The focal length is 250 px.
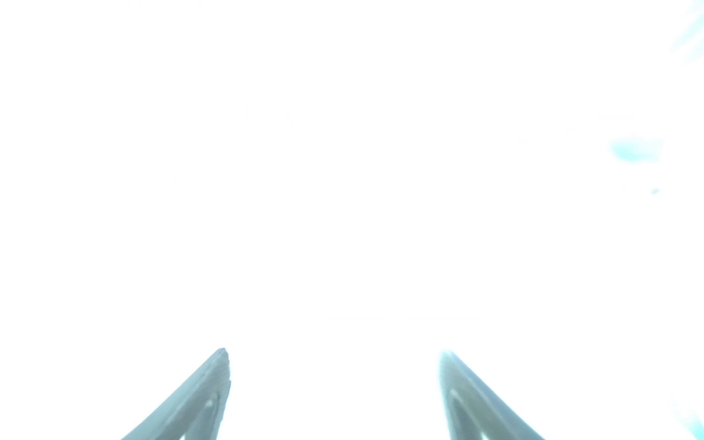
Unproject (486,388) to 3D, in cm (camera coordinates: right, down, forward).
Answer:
(4.2, 4.4, 6.8)

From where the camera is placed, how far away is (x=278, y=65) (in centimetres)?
31.0

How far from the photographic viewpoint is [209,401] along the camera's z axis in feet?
0.25

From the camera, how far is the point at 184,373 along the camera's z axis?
0.921 feet

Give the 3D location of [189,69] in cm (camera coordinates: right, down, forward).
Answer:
(-19.2, -18.5, 32.7)

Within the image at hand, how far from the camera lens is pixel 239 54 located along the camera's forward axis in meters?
0.32

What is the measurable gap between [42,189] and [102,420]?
27.3cm

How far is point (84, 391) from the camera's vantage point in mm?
296

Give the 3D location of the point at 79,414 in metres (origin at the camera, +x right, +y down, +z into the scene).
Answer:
(-0.305, 0.220, 0.294)

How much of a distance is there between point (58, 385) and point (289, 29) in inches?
19.87

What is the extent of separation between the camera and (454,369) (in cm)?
8.1

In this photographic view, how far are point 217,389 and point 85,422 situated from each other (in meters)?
0.37

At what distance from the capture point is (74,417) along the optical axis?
29.4 centimetres

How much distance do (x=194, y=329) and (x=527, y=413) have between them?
0.35m

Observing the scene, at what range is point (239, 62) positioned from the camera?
0.32 m

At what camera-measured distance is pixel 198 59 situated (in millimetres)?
327
